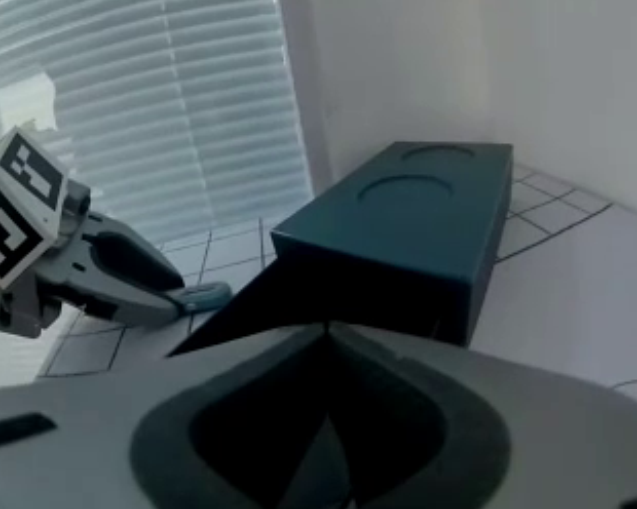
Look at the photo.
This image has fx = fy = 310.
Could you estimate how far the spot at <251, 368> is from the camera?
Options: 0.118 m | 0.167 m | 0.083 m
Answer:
0.083 m
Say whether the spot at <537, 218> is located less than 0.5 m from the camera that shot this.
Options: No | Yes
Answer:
Yes
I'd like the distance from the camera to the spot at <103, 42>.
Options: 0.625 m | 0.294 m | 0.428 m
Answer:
0.294 m
